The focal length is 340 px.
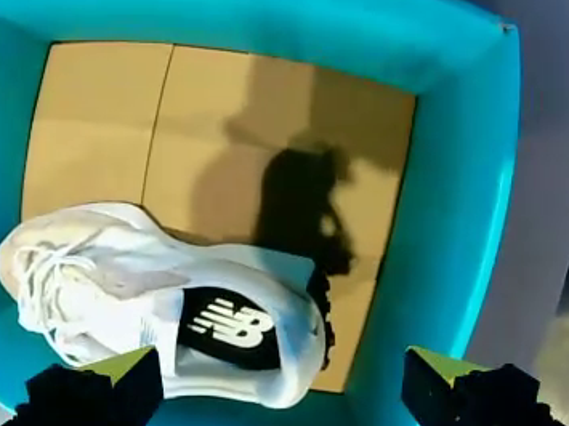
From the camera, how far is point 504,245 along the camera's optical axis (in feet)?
0.921

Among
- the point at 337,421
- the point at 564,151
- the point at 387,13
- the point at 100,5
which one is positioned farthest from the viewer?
the point at 564,151

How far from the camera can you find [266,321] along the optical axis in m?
0.226

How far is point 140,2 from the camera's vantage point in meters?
0.180

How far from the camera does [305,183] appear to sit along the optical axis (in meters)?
0.271

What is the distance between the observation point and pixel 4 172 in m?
0.236

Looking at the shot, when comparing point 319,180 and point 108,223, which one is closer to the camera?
point 108,223

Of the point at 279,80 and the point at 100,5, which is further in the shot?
the point at 279,80

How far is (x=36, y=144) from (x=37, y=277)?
0.513ft

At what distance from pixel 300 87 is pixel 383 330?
0.204m

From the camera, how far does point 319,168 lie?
0.269 meters

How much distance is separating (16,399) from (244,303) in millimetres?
194

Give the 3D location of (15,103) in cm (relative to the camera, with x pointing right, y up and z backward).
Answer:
(-25.1, 10.5, -23.0)

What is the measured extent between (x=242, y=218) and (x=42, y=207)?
0.668 ft

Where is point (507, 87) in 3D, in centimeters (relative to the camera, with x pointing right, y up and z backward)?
(10.8, 6.2, -13.1)

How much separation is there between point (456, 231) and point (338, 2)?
0.139 metres

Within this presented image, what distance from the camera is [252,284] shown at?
192 mm

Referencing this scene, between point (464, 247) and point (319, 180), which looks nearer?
point (464, 247)

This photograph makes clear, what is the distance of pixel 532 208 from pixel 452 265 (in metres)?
0.198

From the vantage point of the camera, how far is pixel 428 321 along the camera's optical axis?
0.175 metres

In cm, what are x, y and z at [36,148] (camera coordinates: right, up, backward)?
(-24.6, 6.7, -26.6)

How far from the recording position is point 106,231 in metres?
0.223

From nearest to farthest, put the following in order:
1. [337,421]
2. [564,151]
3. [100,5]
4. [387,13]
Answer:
[387,13]
[100,5]
[337,421]
[564,151]
